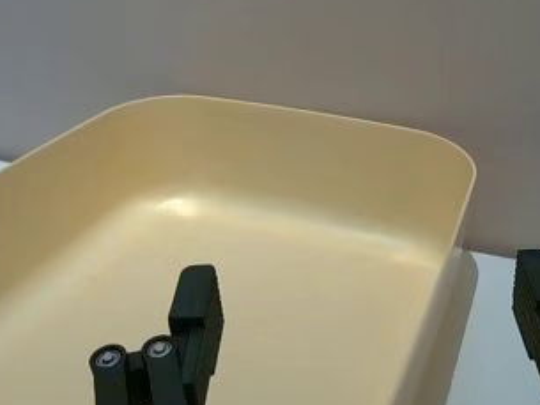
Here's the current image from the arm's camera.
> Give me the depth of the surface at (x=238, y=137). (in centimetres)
47.4 centimeters
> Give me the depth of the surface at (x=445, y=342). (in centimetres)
37.9 centimeters
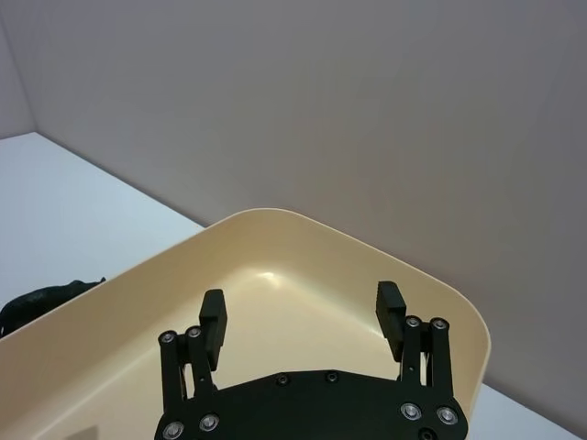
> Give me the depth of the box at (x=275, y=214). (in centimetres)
36.3 centimeters
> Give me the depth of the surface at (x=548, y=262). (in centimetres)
23.8 centimeters
